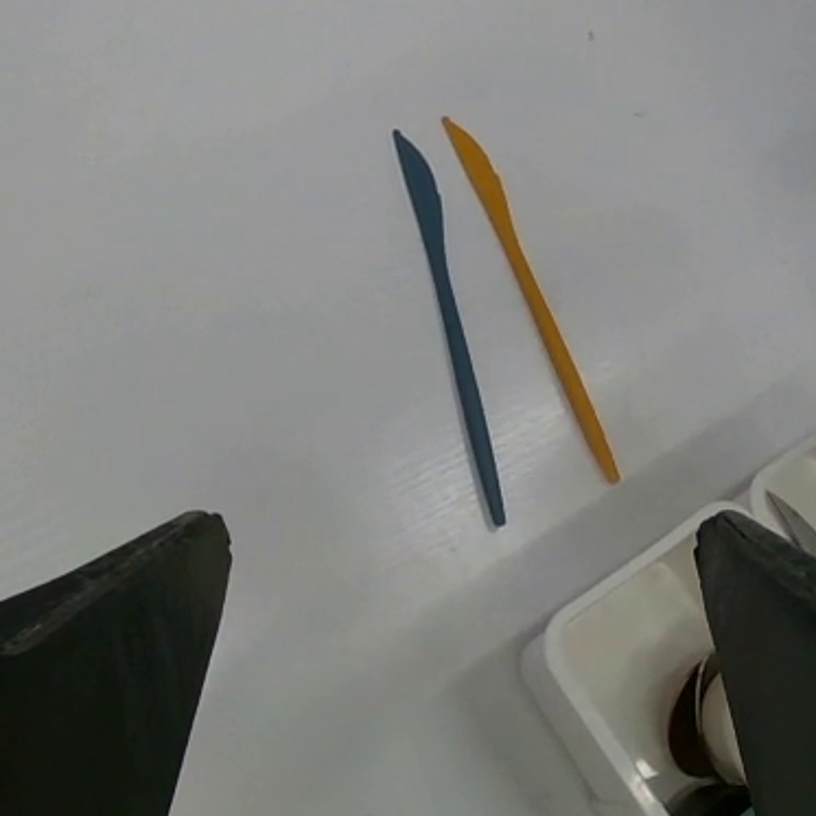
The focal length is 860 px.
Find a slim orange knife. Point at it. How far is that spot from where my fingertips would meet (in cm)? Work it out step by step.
Where the fingertips would meet: pixel (462, 523), depth ≈ 14.9 cm
Slim orange knife: pixel (473, 156), depth ≈ 40.2 cm
Ahead = object depth - fingertip depth = 40.2 - 14.9 = 25.3 cm
Right of the fingertips ≈ -0.5 cm
Down from the fingertips ≈ -14.5 cm
Total distance = √(ahead² + right² + down²) = √(25.3² + (-0.5)² + (-14.5)²) = 29.2 cm
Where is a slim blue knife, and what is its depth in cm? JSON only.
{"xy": [418, 178], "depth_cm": 38.9}
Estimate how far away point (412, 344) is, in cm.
36.4
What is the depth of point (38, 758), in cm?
8.9
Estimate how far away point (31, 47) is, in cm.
35.6
